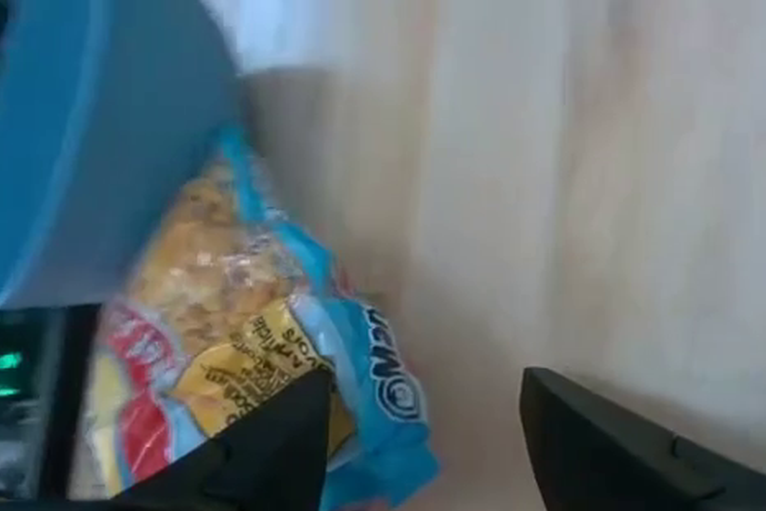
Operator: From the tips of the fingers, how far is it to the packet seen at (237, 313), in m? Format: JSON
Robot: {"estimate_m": 0.046}
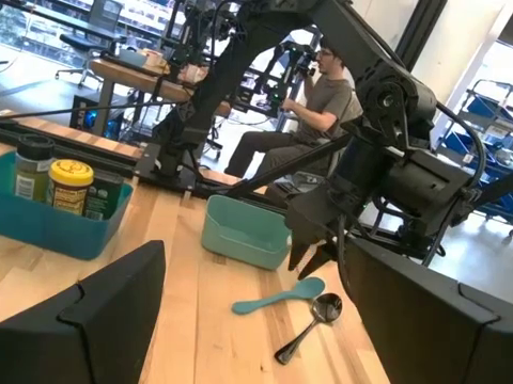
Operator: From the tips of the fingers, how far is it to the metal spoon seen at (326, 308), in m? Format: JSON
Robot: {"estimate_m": 0.440}
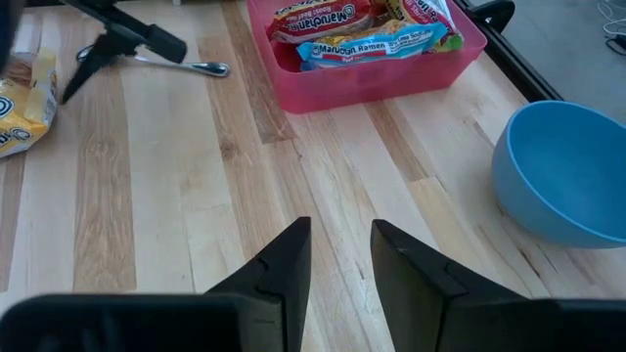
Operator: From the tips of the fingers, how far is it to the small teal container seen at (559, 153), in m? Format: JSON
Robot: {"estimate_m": 0.348}
